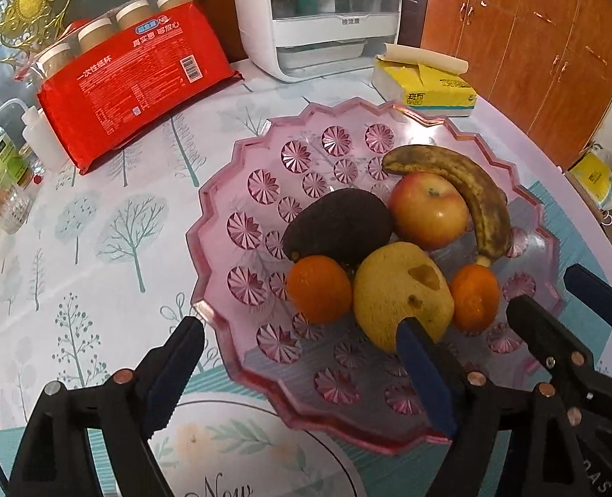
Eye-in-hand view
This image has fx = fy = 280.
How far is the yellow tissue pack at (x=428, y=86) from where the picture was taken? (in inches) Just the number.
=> 11.6
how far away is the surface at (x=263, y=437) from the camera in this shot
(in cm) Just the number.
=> 16.3
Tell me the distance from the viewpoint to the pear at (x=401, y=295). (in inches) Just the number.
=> 5.7
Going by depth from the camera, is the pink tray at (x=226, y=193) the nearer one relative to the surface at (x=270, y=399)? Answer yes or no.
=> No.
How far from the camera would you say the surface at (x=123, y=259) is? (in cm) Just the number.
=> 23.5
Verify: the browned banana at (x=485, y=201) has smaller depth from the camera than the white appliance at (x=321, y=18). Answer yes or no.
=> Yes.
